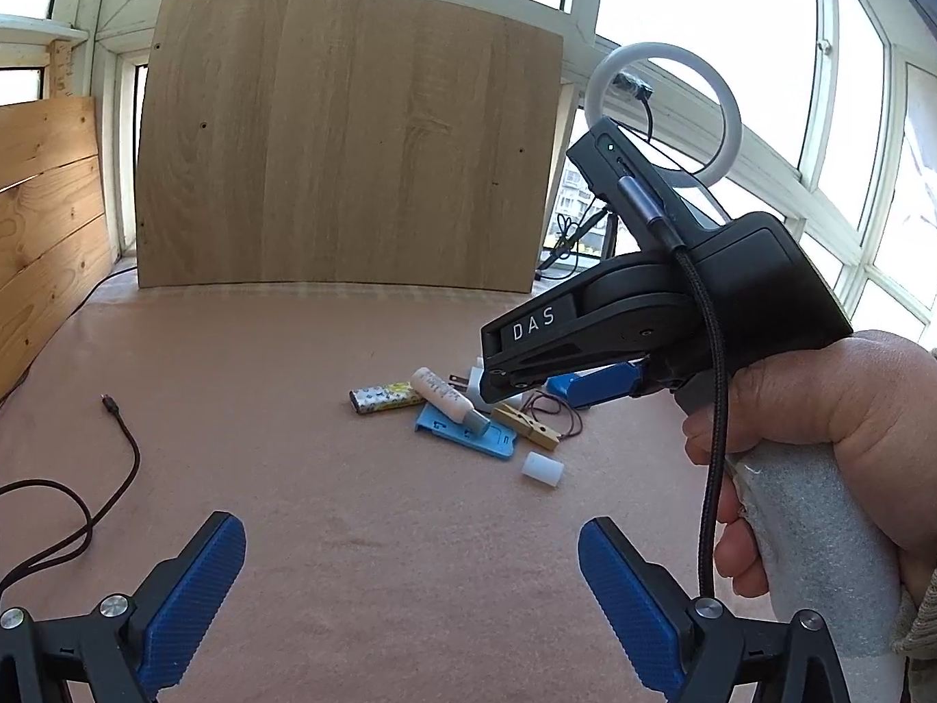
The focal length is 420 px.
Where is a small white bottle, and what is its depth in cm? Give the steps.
Pixel: (427, 382)
Opposite edges: (413, 373), (486, 429)
Span in the image = sqrt((486 - 413)^2 + (429 - 373)^2) = 92 px
Real span: about 7.3 cm
Depth = focal length * real span / span in the image = 420 * 7.3 / 92 = 33.3 cm
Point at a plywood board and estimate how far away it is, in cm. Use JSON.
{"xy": [324, 135], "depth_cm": 43.6}
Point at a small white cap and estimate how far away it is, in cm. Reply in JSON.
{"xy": [545, 469], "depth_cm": 29.5}
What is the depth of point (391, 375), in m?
0.38
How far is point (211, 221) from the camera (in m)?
0.45
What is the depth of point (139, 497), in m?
0.23
